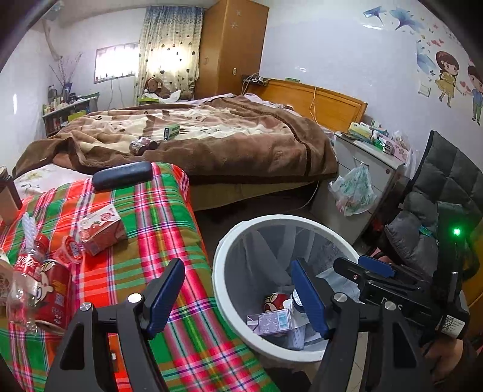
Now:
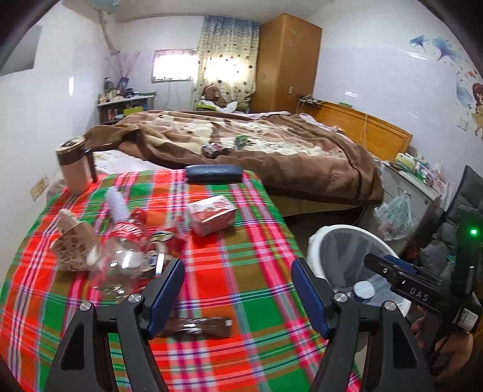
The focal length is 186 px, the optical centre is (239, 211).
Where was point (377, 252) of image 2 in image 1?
[324, 243]
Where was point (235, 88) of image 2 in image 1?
[178, 76]
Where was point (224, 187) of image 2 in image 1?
[129, 190]
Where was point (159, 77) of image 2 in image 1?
[101, 76]
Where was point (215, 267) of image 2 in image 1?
[101, 292]
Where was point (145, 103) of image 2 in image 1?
[87, 106]
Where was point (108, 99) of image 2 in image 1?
[52, 108]
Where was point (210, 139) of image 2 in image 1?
[142, 134]
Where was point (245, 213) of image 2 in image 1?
[142, 219]
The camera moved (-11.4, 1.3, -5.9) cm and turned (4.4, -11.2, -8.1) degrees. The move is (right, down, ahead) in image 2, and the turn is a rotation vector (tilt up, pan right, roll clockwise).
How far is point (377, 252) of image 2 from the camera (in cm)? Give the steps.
In image 1: (324, 243)
Lens distortion: too large to triangulate
Depth ~ 33.1 cm
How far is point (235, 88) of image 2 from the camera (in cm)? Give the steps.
In image 1: (178, 76)
Lens distortion: too large to triangulate
Depth ~ 225.8 cm
